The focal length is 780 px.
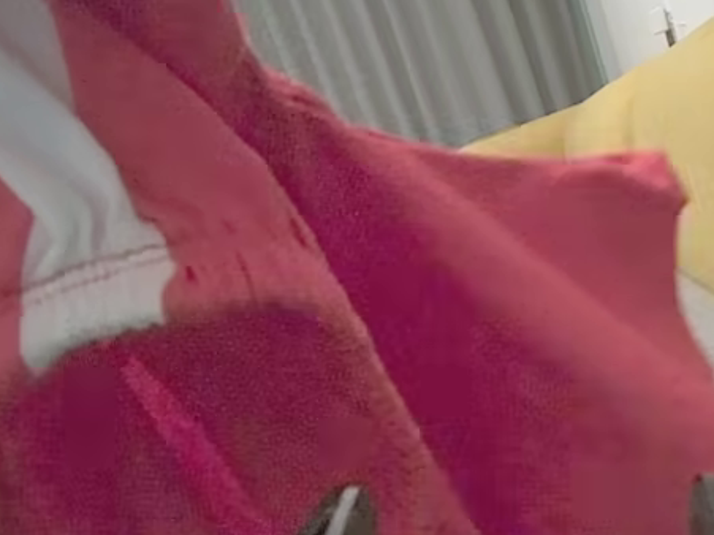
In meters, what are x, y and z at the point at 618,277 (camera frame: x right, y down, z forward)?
(0.060, 0.001, 0.177)

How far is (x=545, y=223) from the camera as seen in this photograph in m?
0.179

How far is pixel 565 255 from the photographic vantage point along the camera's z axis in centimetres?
17.8

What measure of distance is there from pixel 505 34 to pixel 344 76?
0.726m

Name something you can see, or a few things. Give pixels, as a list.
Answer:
- red garment [140,442]

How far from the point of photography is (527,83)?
360.8 centimetres

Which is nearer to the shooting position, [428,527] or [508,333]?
[428,527]

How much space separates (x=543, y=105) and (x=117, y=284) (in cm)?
366.3

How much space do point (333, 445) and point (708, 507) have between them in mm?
66

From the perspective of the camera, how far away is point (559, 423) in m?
0.156

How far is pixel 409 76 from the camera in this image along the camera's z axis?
3694mm

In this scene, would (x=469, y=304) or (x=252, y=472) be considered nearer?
(x=252, y=472)

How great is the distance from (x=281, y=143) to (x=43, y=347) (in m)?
0.064

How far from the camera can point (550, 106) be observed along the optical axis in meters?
3.598

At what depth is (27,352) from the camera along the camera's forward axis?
0.112 meters

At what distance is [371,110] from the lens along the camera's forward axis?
3717mm

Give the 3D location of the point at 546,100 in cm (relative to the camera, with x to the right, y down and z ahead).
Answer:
(84.4, -73.8, 359.7)
